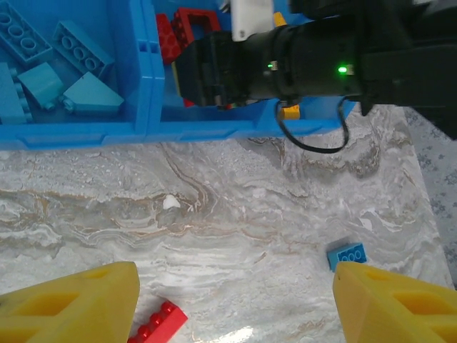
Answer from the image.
If the photo were rotated 180 degrees, which side of the light blue lego @ (76, 46) would the red lego @ (164, 324) be on, left or right?
Left.

After a 90-degree clockwise rotation of the image, is the light blue lego @ (76, 46) positioned above or below the blue brick @ (353, 253)?
Above.

After turning this image a quarter turn clockwise, is the red lego @ (164, 324) below or above the blue brick @ (353, 253)?
Above.

Under the convention that brightness falls off with distance from the lens in a depth image, which object shows up more dimly, the blue brick @ (353, 253) or the red lego @ (164, 324)?
The blue brick.

If rows were numbered upward starting from the bottom edge, which of the light blue lego @ (76, 46) or the red lego @ (164, 324) would be in a higher-numbered row?
The light blue lego.

